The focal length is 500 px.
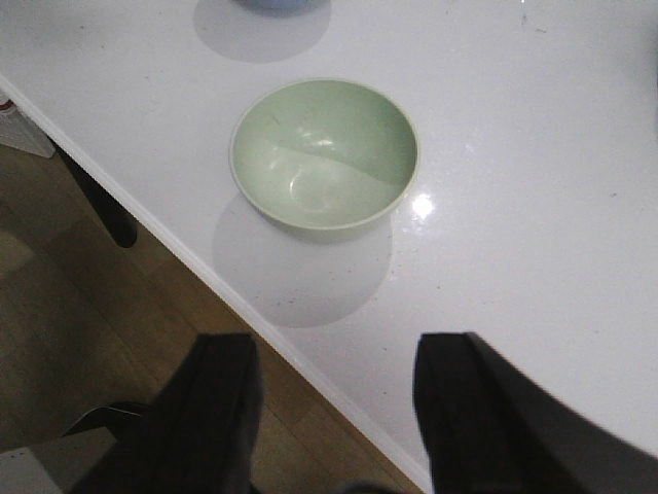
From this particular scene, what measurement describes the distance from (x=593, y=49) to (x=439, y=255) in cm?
28.1

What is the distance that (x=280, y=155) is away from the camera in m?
0.40

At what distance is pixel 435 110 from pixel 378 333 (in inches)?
8.38

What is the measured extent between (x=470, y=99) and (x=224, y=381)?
0.42m

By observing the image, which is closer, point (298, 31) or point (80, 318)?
point (298, 31)

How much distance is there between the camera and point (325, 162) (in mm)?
419

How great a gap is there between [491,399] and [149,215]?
351 mm

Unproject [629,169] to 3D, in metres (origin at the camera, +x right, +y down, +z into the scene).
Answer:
(0.251, -0.054, 0.422)

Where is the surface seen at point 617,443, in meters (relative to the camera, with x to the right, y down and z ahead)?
(0.042, 0.030, 0.073)

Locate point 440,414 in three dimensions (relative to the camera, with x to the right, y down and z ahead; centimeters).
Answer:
(2.0, 3.2, 9.1)

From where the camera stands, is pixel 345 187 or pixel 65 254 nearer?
pixel 345 187

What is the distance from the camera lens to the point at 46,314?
1171 millimetres

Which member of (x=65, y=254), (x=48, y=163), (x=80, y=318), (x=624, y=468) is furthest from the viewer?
(x=48, y=163)

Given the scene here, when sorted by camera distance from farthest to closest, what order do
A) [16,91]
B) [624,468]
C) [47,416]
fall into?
[47,416] → [16,91] → [624,468]

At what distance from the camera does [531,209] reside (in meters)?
0.40

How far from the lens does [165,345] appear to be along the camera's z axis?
3.735 ft

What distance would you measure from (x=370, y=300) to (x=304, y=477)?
2.528ft

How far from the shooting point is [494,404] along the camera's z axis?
8.8 cm

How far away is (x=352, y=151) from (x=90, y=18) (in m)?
0.30

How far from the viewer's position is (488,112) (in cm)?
44.9

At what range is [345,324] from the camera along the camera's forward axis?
0.35 m

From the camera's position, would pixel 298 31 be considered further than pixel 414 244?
Yes

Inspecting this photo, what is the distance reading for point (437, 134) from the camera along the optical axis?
436mm
